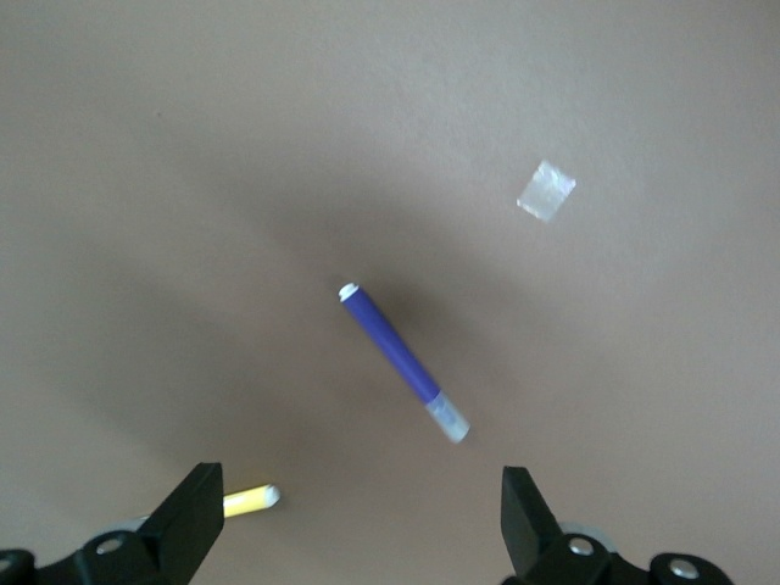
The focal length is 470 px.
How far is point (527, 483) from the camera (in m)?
0.135
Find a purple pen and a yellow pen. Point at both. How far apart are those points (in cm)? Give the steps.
Purple pen: at (402, 361), depth ≈ 32.4 cm
Yellow pen: at (250, 500), depth ≈ 36.4 cm
Offset across the image ≈ 16.3 cm
Depth offset = 36.4 − 32.4 = 4.0 cm
Straight-line distance = √(offset across the image² + depth offset²) = √(16.3² + 4.0²) = 16.8 cm
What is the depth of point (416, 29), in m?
0.273
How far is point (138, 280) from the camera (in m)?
0.336
